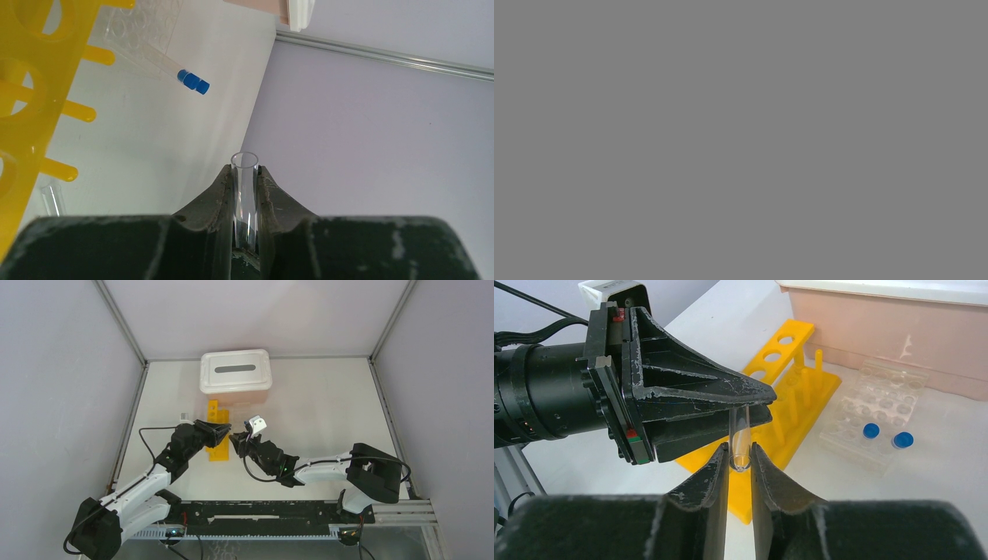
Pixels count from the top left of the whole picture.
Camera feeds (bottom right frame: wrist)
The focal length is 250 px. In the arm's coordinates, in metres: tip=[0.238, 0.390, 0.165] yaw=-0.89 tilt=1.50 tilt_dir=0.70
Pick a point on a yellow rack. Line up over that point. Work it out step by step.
Yellow rack: at (808, 397)
Going straight down, the gripper lands at: (740, 448)
Error right in the image ≈ 0.051 m
Error up in the image ≈ 0.135 m
Image right, in the arm's axes = (cos(yaw), sin(yaw)) = (cos(-0.89), sin(-0.89)) = (0.629, -0.777)
Image up, in the arm's axes = (-sin(yaw), cos(yaw)) = (0.777, 0.629)
Move = error right × image right + error up × image up = 0.051 × (0.629, -0.777) + 0.135 × (0.777, 0.629) = (0.137, 0.045) m
Target = tip + move = (0.238, 0.390) + (0.137, 0.045) = (0.375, 0.435) m
Length of the move = √(0.137² + 0.045²) = 0.144 m
Lined up to begin with (within 0.02 m)? 0.144 ≥ 0.02, so no
